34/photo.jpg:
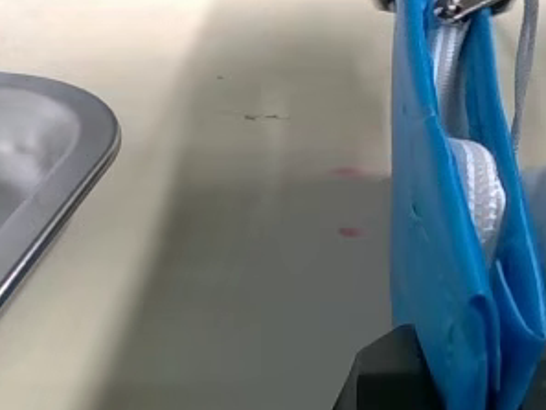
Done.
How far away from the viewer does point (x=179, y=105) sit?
30.0 cm.
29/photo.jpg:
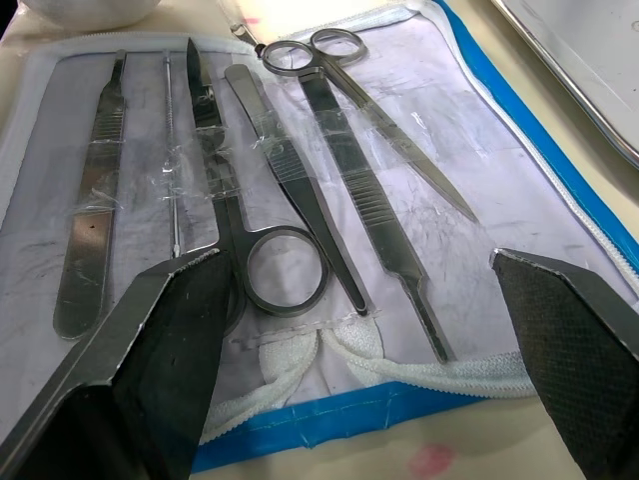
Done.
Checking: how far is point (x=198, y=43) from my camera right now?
17.0 cm.
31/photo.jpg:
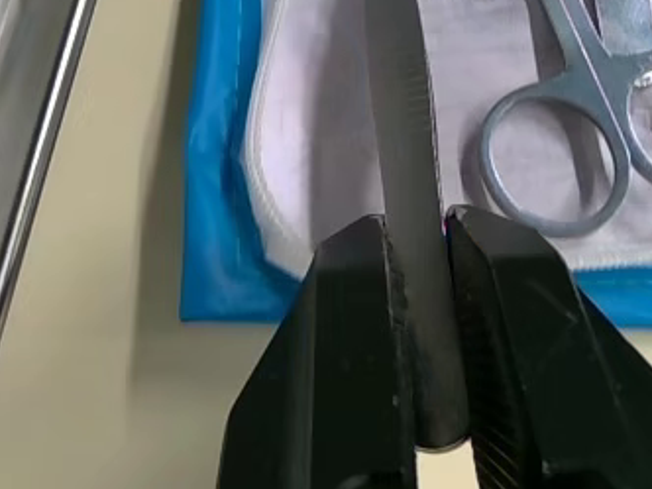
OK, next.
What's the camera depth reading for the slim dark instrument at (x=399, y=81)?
11.7 cm.
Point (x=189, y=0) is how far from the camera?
15.0 cm.
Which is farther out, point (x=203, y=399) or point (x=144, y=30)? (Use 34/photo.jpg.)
Point (x=144, y=30).
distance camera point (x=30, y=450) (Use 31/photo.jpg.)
13.2 cm.
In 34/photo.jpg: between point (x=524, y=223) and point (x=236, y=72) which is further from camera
Point (x=236, y=72).
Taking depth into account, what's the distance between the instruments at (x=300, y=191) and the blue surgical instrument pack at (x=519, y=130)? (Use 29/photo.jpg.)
8.5 cm.
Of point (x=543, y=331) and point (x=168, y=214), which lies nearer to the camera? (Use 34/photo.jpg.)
Point (x=543, y=331).
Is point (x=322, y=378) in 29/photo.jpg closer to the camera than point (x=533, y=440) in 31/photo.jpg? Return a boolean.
False
